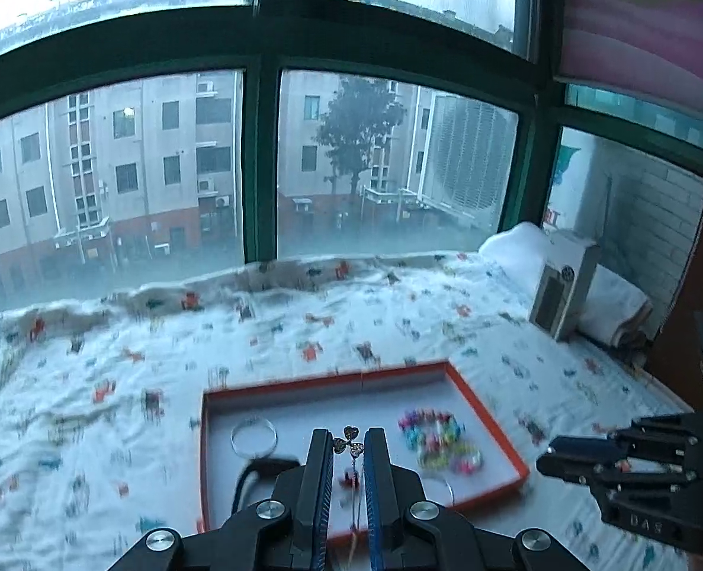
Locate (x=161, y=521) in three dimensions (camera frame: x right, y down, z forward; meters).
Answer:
(-0.173, 0.203, 0.242)

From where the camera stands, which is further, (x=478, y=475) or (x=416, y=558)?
(x=478, y=475)

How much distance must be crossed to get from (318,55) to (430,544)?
594 mm

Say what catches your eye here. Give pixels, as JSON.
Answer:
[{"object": "thin necklace", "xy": [348, 442]}]

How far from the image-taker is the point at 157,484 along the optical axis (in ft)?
0.912

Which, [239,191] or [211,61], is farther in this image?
[239,191]

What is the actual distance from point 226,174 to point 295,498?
56.5 cm

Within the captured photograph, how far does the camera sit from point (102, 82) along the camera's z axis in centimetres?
37.8

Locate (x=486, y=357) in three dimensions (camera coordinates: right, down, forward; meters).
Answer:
(0.199, 0.101, 0.503)

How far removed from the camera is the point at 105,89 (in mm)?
397

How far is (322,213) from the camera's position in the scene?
656mm

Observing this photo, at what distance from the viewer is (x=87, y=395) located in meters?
0.358

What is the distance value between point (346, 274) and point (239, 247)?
0.201 metres

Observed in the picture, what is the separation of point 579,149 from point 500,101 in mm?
408

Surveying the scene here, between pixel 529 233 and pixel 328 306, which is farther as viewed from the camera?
pixel 529 233

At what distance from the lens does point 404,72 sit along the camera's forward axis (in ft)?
1.821

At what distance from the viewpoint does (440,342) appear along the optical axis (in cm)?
52.7

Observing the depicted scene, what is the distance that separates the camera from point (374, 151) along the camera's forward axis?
647 millimetres
